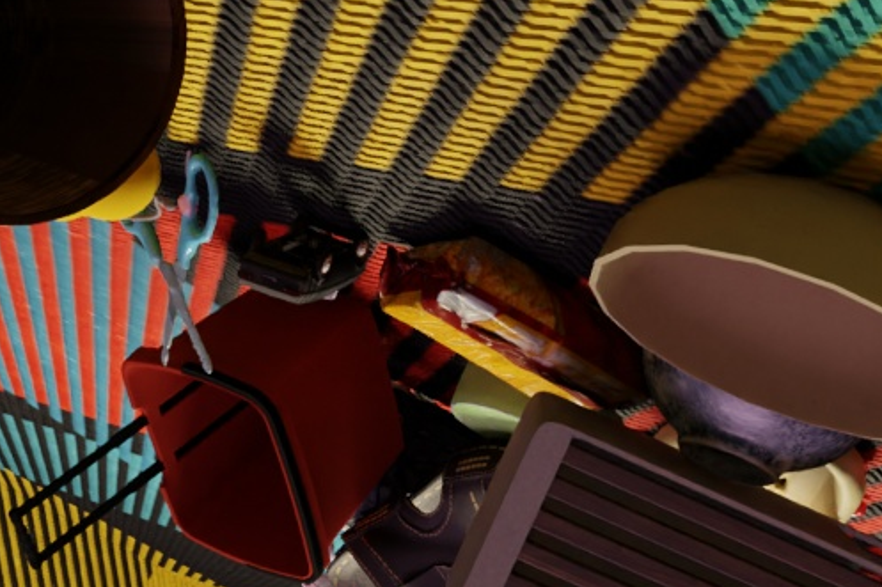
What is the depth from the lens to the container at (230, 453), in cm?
92.3
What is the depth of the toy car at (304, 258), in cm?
80.7
